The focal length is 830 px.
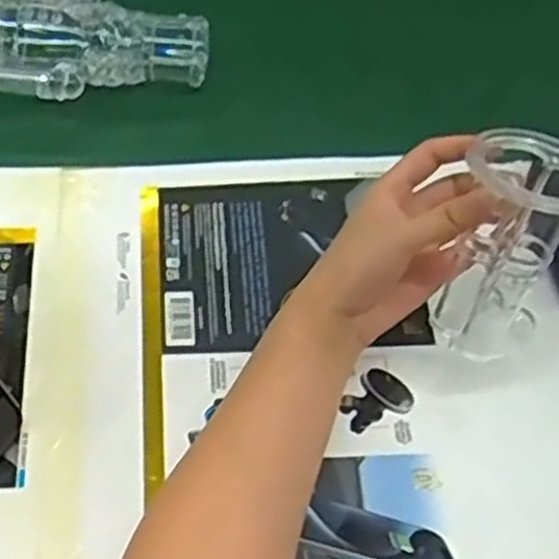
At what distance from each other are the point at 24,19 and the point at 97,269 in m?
0.21

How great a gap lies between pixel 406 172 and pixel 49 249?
0.840 ft

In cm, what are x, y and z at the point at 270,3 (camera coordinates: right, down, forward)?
(-1.2, -28.5, 88.7)

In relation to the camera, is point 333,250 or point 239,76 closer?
point 333,250

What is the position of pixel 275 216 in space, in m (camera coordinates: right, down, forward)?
(-0.004, -0.046, 0.610)

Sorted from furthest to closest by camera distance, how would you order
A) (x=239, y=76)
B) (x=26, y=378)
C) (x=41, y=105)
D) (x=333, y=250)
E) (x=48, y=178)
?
(x=239, y=76)
(x=41, y=105)
(x=48, y=178)
(x=26, y=378)
(x=333, y=250)

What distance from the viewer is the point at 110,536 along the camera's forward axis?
471 mm

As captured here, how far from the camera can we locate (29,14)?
64.8 cm

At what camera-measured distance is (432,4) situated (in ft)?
2.96

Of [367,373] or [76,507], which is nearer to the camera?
[76,507]

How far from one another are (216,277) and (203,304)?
0.94 inches

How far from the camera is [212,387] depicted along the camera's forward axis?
53.3cm

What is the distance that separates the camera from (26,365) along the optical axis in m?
0.53

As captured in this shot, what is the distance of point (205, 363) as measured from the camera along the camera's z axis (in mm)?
542

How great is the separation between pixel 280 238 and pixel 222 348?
9.8cm

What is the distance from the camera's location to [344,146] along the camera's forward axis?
41.88 inches

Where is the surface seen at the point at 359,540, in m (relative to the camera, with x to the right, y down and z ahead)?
(0.047, 0.155, 0.486)

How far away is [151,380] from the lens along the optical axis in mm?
533

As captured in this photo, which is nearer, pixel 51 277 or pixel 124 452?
pixel 124 452

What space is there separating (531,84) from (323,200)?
523 mm

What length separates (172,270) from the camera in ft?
1.91

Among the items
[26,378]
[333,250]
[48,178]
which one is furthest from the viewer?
[48,178]
